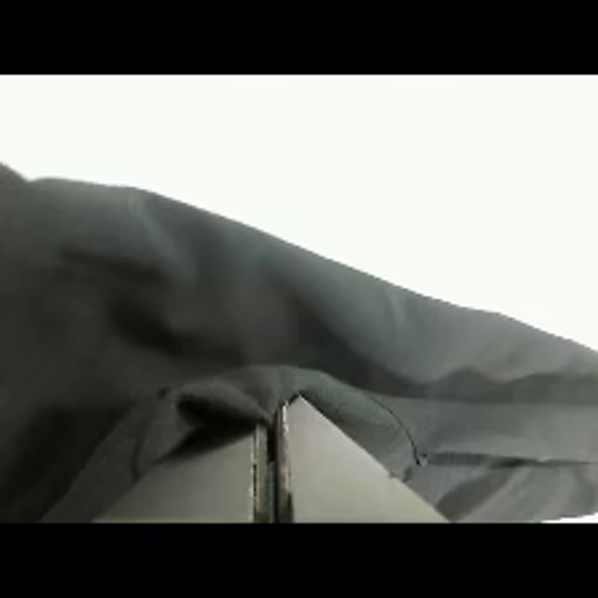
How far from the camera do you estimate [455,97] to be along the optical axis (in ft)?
0.94

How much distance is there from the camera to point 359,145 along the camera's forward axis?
254mm

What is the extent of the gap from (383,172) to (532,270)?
0.17m

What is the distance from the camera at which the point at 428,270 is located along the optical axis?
317 millimetres

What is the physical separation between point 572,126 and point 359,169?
184 mm

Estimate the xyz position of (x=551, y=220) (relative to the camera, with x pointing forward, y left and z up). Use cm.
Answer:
(39.3, -16.7, 5.5)

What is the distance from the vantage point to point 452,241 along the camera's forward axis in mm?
324

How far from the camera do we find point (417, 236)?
30.2 cm

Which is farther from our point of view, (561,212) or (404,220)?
(561,212)

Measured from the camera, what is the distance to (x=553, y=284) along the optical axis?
426mm

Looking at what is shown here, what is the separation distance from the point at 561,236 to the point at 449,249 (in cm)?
12.9

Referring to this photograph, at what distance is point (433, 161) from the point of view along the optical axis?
0.956ft

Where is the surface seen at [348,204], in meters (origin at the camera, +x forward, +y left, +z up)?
(0.262, -0.028, 0.043)

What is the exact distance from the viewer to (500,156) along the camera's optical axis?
32.9cm

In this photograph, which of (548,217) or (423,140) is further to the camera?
(548,217)

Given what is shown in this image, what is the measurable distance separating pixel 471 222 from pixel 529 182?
0.06 m

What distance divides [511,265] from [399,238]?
4.61 inches

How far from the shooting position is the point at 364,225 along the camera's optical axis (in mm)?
273

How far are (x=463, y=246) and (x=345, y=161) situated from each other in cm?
10.9

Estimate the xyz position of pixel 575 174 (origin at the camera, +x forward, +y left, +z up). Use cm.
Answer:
(39.5, -18.2, 8.3)
